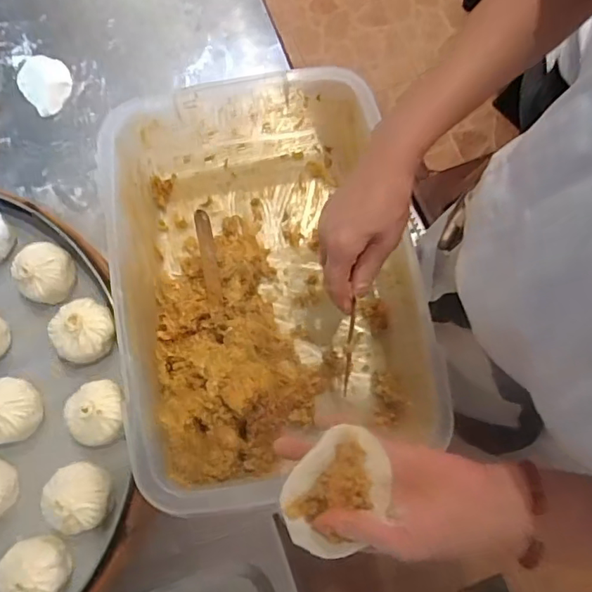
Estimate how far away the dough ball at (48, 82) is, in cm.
70.3
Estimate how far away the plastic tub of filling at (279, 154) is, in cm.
56.2
